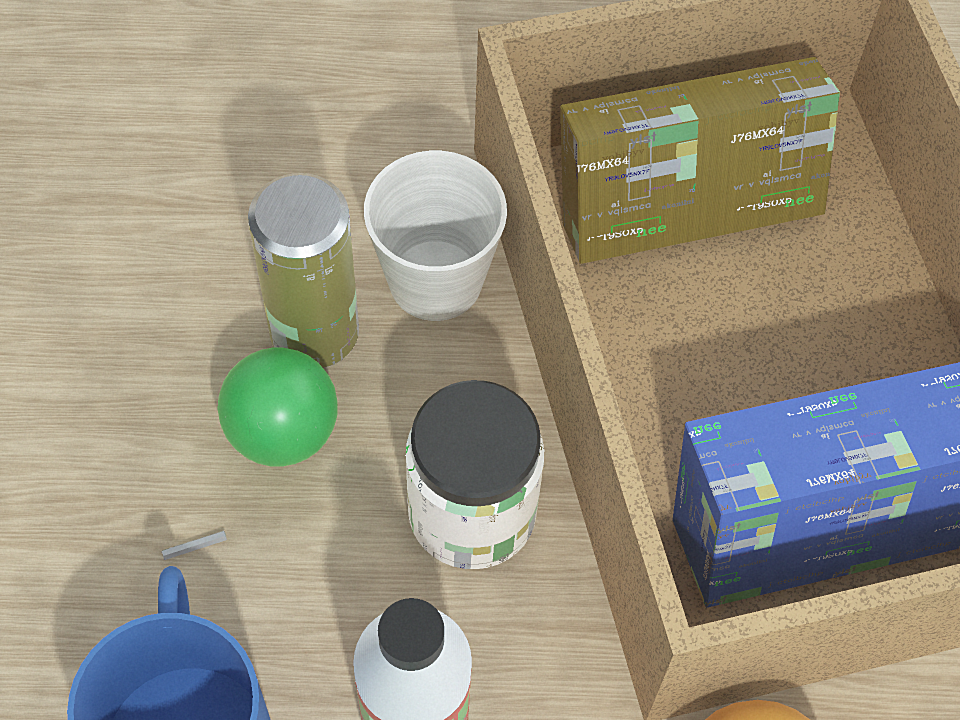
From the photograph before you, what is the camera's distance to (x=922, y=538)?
89.2 cm

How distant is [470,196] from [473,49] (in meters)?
0.159

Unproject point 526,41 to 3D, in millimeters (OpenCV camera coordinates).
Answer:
(27, -183, 943)

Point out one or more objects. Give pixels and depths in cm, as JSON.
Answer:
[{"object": "bottle", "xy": [413, 665], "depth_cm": 73.5}, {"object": "box", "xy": [697, 158], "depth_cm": 95.7}]

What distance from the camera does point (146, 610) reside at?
0.900 metres

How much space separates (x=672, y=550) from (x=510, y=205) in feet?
0.718

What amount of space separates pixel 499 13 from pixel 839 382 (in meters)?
0.340

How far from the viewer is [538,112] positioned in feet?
3.306

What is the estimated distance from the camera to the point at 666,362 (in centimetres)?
97.5

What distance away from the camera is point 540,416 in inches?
37.79

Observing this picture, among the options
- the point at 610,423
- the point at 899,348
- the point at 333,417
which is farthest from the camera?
the point at 899,348

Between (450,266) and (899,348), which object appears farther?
(899,348)

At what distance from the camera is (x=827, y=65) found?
3.413ft

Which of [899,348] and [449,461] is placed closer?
[449,461]

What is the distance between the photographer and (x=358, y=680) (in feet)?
2.535

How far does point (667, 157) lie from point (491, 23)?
20.5 cm

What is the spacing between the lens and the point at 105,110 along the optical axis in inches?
41.48

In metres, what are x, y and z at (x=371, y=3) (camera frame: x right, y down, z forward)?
(-0.072, -0.238, 1.099)
